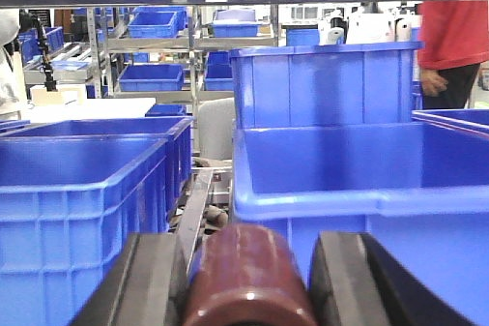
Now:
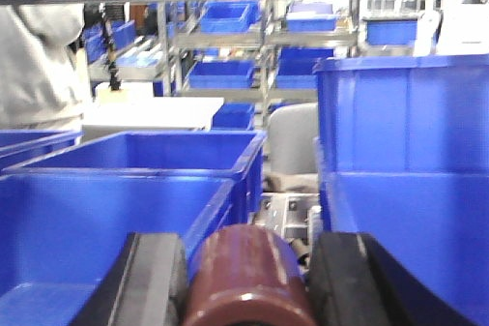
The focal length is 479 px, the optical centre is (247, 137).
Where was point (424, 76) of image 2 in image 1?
[299, 61]
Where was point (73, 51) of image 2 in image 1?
[10, 53]
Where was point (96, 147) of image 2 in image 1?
[46, 129]
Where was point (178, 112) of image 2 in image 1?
[112, 109]
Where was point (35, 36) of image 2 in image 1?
out of view
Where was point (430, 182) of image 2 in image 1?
[305, 133]
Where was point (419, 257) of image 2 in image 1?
[300, 187]
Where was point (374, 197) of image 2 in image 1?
[268, 146]
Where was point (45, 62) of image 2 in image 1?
out of view
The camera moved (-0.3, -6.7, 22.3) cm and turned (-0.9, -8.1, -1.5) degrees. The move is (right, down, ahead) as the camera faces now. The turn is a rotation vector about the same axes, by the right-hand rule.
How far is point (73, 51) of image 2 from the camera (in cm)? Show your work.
Same point in image 1: (10, 53)
Lens distortion: small
With the camera's turn undone = (10, 53) rotated by (0.9, 8.1, 1.5) degrees = (91, 45)
Shift in x = 91 − 73 = 18 px
Pixels from centre = 91 − 247 = -156 px
Depth = (focal length × move right − pixels from centre × move ahead) ÷ shift = (479 × (-0.3) − (-156) × 22.3) ÷ 18 = (-143.7 − (-3478.8)) ÷ 18 = 3335.1 ÷ 18 = 185.3 cm
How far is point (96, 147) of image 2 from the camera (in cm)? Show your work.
Same point in image 1: (46, 129)
Lens distortion: small
With the camera's turn undone = (46, 129) rotated by (0.9, 8.1, 1.5) degrees = (122, 118)
Shift in y = 118 − 147 = -29 px
Pixels from centre = 118 − 137 = -19 px
Depth = (focal length × move down − pixels from centre × move ahead) ÷ shift = (479 × (-6.7) − (-19) × 22.3) ÷ (-29) = (-3209.3 − (-423.7)) ÷ (-29) = -2785.6 ÷ (-29) = 96.1 cm
